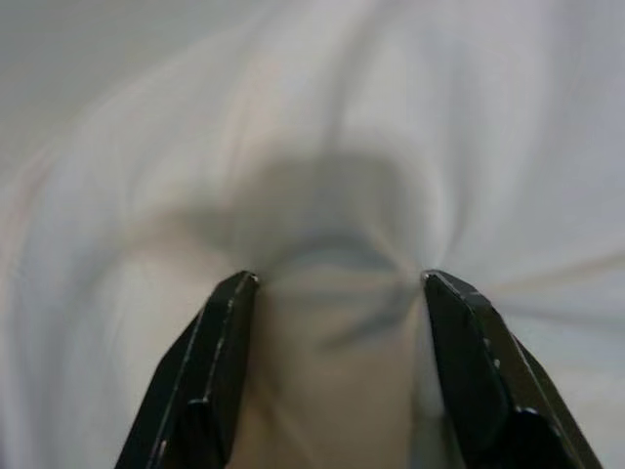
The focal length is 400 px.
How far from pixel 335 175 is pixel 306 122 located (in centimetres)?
1.7

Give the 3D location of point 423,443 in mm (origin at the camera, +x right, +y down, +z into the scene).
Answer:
(26, 49, 93)

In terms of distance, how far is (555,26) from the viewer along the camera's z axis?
0.349 ft

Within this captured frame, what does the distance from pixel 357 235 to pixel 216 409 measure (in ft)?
0.180

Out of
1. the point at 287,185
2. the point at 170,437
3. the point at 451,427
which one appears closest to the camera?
the point at 170,437

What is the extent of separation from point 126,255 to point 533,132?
0.388 ft

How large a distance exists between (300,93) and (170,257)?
0.060 meters

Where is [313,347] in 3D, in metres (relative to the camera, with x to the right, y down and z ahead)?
(0.000, 0.029, 0.101)

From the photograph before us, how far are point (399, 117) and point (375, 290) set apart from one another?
48 millimetres

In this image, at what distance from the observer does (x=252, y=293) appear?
10.1 cm

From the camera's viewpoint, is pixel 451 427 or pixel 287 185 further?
pixel 287 185

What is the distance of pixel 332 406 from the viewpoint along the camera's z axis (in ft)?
0.318

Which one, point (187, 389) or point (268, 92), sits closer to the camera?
point (187, 389)

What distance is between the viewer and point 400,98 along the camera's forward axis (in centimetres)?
11.2

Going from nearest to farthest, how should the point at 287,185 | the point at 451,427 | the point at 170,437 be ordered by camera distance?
the point at 170,437
the point at 451,427
the point at 287,185

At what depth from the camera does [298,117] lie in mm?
115

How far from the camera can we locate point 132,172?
123 mm

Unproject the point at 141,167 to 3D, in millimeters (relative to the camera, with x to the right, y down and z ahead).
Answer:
(-52, -20, 122)

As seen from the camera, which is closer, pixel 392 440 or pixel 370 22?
pixel 392 440

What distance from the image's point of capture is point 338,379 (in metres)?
0.099

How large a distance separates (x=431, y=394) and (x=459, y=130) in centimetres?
6.9

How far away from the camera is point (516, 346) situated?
0.245ft

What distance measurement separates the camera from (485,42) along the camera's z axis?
11.0cm
